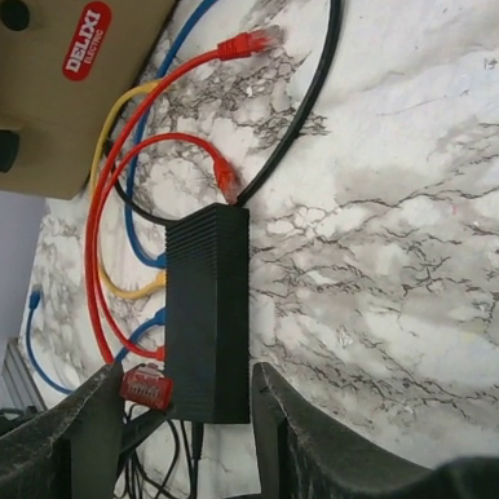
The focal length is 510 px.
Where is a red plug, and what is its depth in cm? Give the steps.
Location: (251, 43)
Edges: (219, 53), (281, 32)
Apparent size = sqrt((281 - 219)^2 + (53 - 32)^2) = 65 px
Real size ≈ 4.4 cm
Depth = focal length * real size / apparent size = 510 * 4.4 / 65 = 34.5 cm
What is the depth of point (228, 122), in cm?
37.1
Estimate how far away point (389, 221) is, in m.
0.25
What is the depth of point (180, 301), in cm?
35.1
